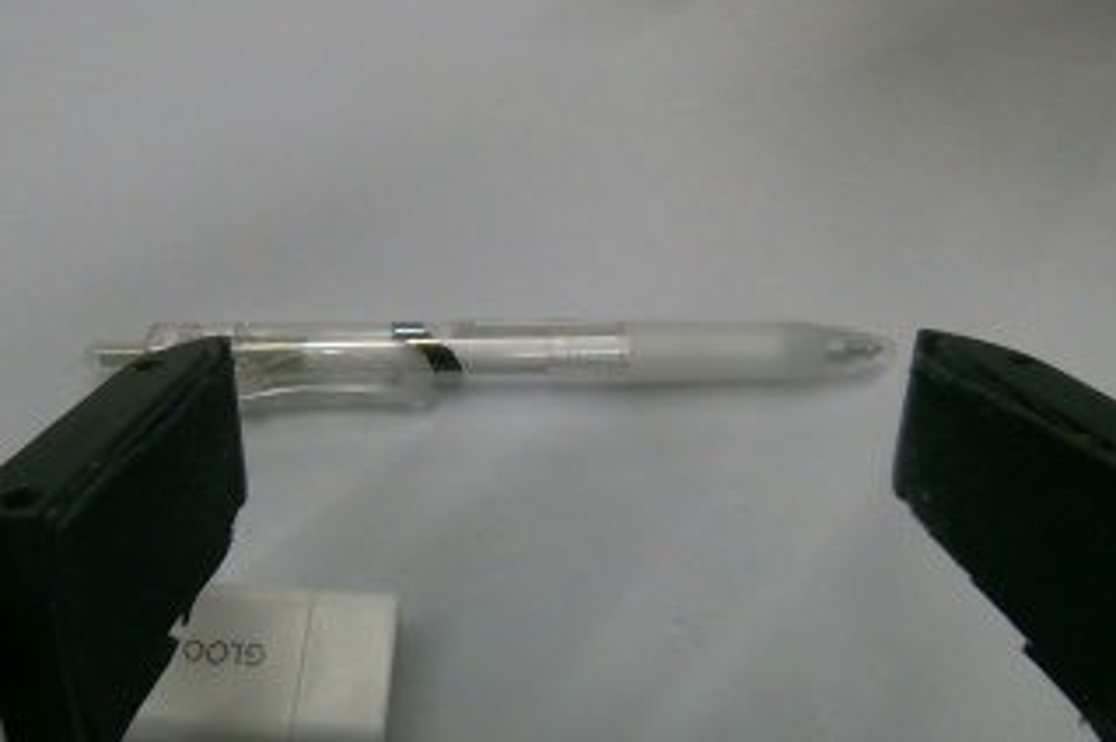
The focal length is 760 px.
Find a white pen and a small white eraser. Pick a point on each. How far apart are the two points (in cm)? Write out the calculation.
White pen: at (313, 365), depth ~ 14.5 cm
Small white eraser: at (274, 677), depth ~ 9.8 cm
Gap in the image plane ~ 3.8 cm
Depth gap = 14.5 - 9.8 = 4.7 cm
Straight-line distance = sqrt(gap in the image plane**2 + depth gap**2) = sqrt(3.8**2 + 4.7**2) = 6.0 cm
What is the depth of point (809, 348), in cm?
15.4
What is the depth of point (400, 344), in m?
0.148
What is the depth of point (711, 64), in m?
0.200
